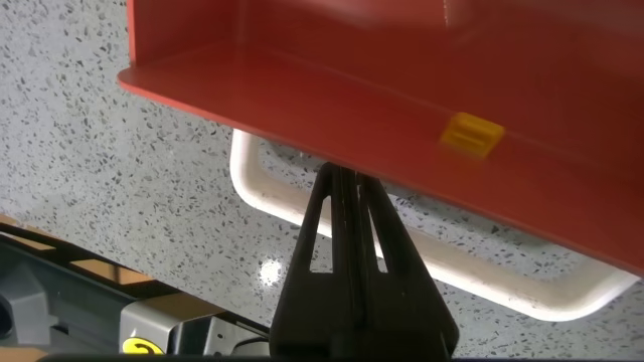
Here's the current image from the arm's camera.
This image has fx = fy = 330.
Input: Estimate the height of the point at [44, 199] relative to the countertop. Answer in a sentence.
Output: It's 0 mm up.
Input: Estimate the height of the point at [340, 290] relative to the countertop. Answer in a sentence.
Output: It's 87 mm up.
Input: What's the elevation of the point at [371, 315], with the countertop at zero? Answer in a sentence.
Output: It's 92 mm up.
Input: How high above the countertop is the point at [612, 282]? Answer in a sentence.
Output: It's 34 mm up.
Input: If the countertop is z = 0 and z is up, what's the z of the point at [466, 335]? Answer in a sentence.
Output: It's 0 mm up.
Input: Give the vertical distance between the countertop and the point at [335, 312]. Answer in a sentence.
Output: Its height is 93 mm.
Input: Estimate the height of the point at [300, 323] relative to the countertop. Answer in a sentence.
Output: Its height is 97 mm.
